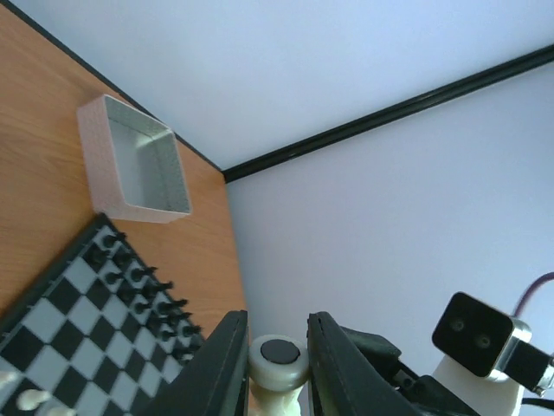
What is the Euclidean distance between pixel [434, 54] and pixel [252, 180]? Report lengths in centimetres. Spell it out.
Fifty-four centimetres

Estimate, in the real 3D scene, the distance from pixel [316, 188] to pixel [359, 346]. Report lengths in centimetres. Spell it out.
Seventy-one centimetres

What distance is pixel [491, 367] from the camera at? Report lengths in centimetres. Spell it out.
Twenty centimetres

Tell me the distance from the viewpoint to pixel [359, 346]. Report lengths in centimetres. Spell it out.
Twenty-one centimetres

